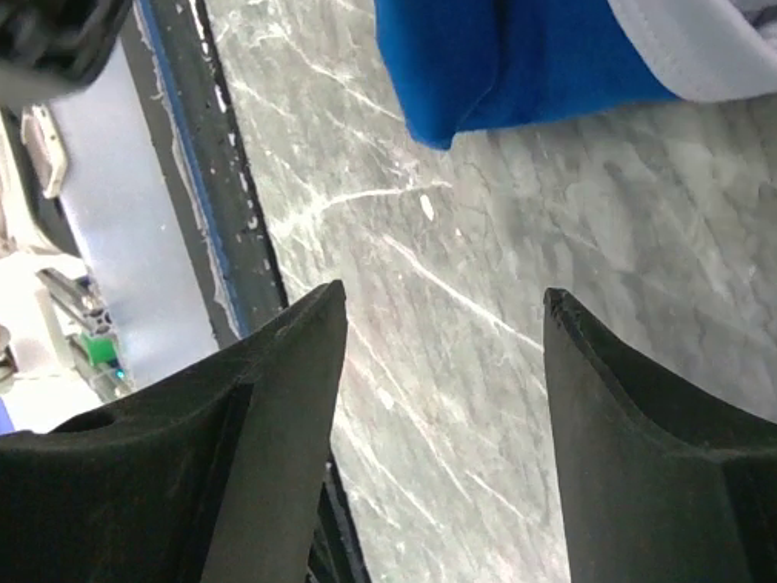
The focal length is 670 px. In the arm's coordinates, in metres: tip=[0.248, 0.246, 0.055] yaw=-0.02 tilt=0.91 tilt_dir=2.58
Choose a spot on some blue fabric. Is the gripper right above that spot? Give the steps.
Blue fabric: at (510, 53)
Going straight down, the gripper lands at: (568, 240)
Gap right in the image ≈ -0.007 m
Gap up in the image ≈ 0.050 m
Image right, in the arm's axes = (cos(yaw), sin(yaw)) = (cos(-0.02), sin(-0.02)) = (1.000, -0.020)
Image up, in the arm's axes = (-sin(yaw), cos(yaw)) = (0.020, 1.000)
Move = gap right * image right + gap up * image up = -0.007 * (1.000, -0.020) + 0.050 * (0.020, 1.000) = (-0.006, 0.050) m
Target = tip + move = (0.248, 0.246) + (-0.006, 0.050) = (0.242, 0.296) m
Distance to move = sqrt((-0.006)^2 + 0.050^2) = 0.050 m
Lined up (within 0.02 m)? 0.050 >= 0.02, so no
